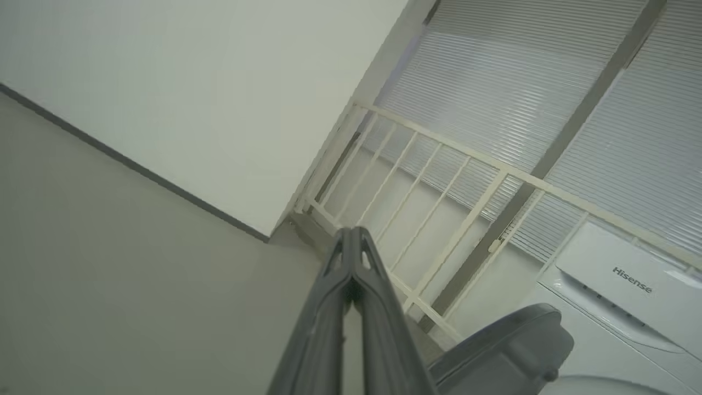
> What's the straight distance from the point at (616, 375) over to the point at (576, 289)? [centimeters] Return JSON.
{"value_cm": 12.1}
> Has the point at (616, 330) got more than 20 centimetres of space between it and the camera? Return JSON.
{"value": true}
> What depth would a depth sensor at the camera report for the point at (577, 294)? [centimeters] Return JSON.
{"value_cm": 39.3}
